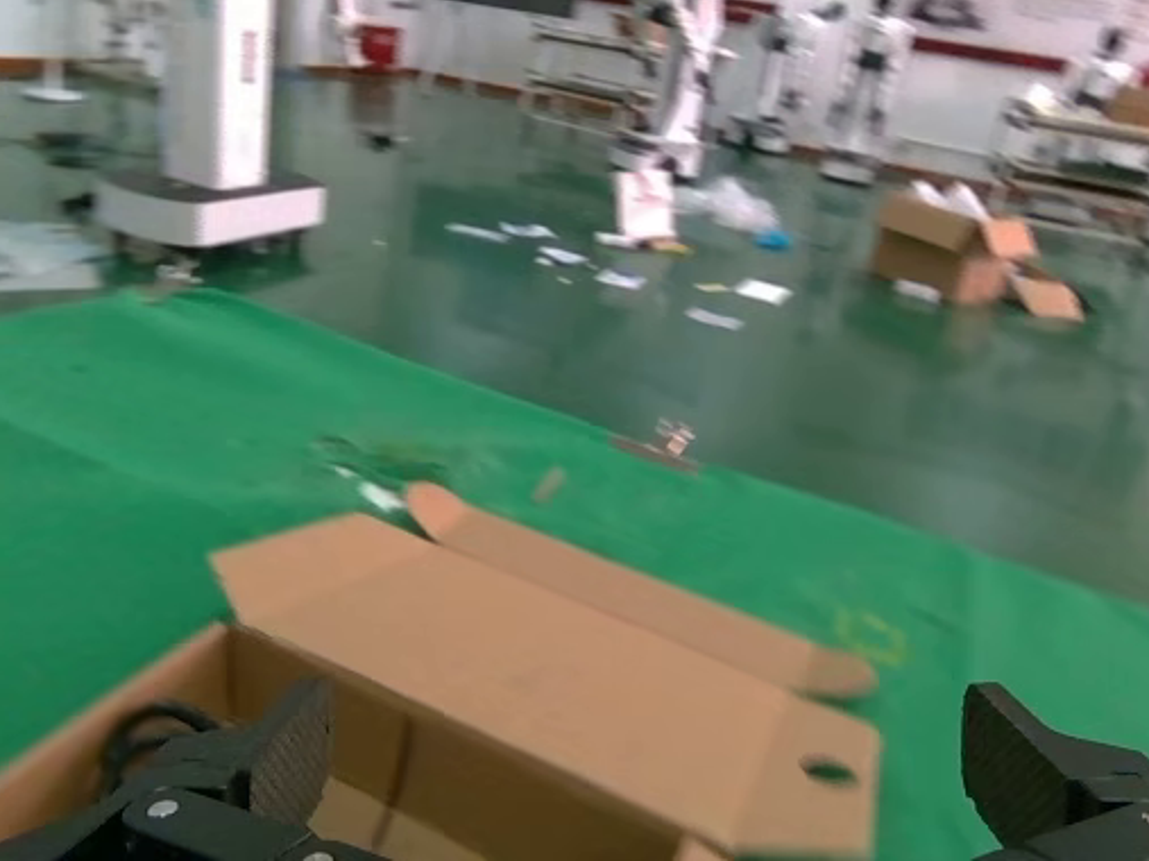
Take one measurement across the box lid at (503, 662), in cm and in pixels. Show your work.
Physical span ≈ 32.4 cm
Edges: (234, 548), (874, 820)
Apparent span = √((874 - 234)² + (820 - 548)²) = 695 px
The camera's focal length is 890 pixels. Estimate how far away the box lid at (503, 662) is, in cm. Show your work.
Distance = focal length · physical span / apparent span = 890 · 32.4 / 695 = 41.5 cm
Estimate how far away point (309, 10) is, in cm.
626.9
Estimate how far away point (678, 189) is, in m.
5.167
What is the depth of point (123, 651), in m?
0.433
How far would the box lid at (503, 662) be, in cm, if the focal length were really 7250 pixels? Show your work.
Distance = focal length · physical span / apparent span = 7250 · 32.4 / 695 = 338.0 cm
